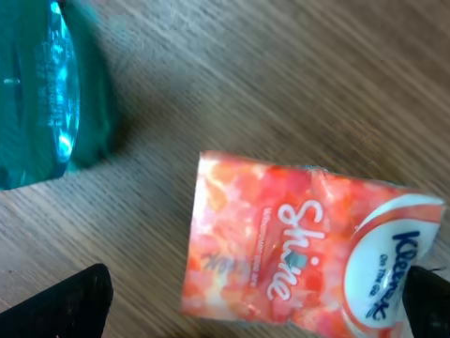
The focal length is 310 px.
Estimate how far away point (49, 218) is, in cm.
13.7
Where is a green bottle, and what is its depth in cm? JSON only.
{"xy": [26, 80], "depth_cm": 10.2}
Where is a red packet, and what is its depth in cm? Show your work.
Position in the image: (309, 236)
Edge pixels: (192, 231), (409, 266)
Apparent size = sqrt((409 - 192)^2 + (266 - 231)^2) = 220 px
Actual size: about 6.5 cm
Depth = focal length * actual size / apparent size = 310 * 6.5 / 220 = 9.2 cm
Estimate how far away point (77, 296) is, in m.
0.078
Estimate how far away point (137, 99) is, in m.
0.122
